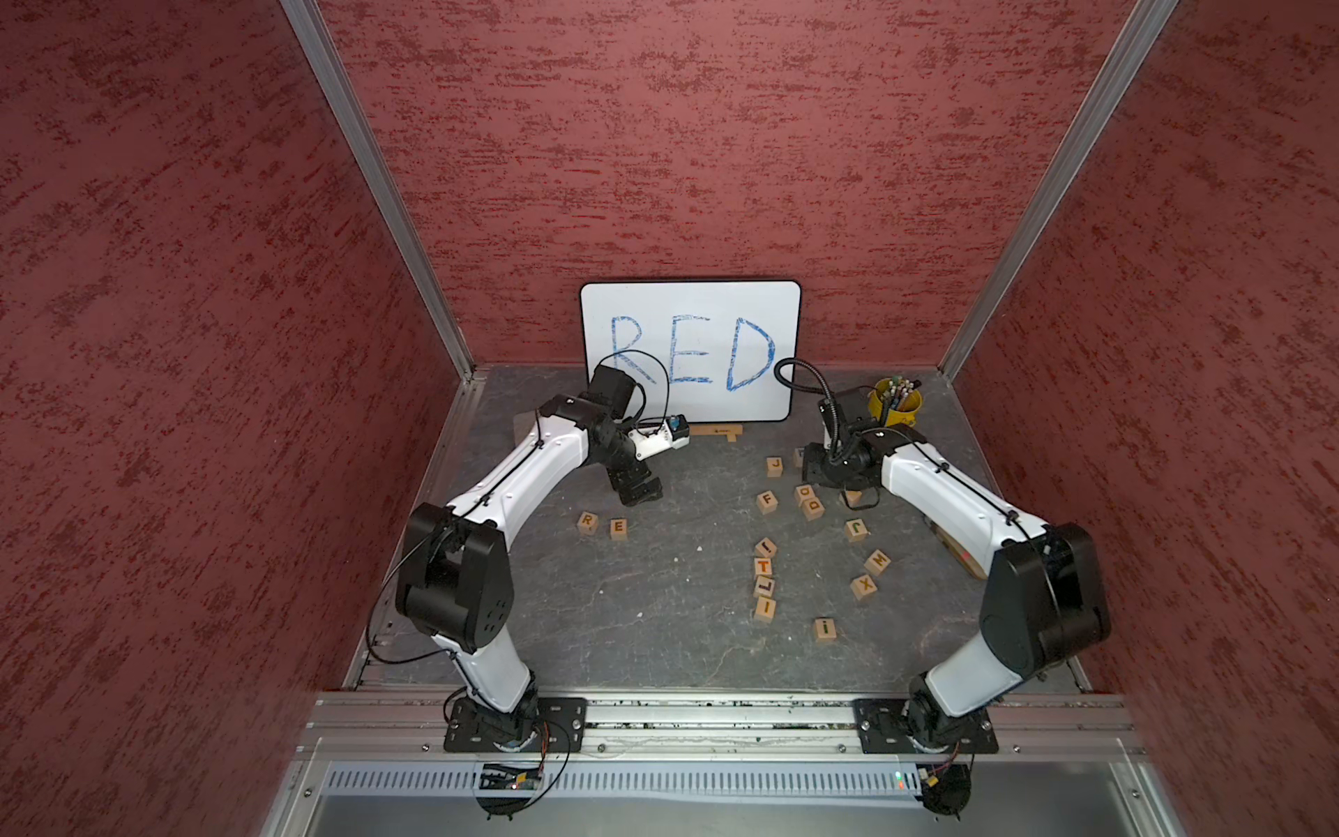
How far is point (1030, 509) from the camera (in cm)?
98.6
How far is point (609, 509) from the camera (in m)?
0.990
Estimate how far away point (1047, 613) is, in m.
0.452
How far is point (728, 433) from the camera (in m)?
1.070
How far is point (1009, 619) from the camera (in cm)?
46.8
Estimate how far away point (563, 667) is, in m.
0.809
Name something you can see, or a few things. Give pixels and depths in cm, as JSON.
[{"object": "wooden block letter R", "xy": [587, 523], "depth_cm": 94.1}, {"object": "wooden block letter F", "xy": [768, 503], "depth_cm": 96.7}, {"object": "wooden block lower I", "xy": [766, 606], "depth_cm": 84.3}, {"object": "wooden block letter M", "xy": [878, 561], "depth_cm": 89.8}, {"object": "wooden block small i", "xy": [825, 628], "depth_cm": 82.3}, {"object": "wooden whiteboard stand", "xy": [731, 431], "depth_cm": 105.4}]
